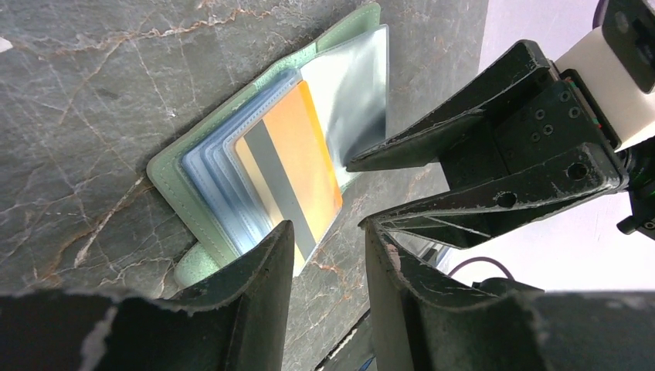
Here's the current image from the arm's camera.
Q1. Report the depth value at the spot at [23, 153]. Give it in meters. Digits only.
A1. 0.087

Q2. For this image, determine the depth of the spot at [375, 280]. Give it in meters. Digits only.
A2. 0.108

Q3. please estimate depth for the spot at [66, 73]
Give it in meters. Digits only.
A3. 0.091

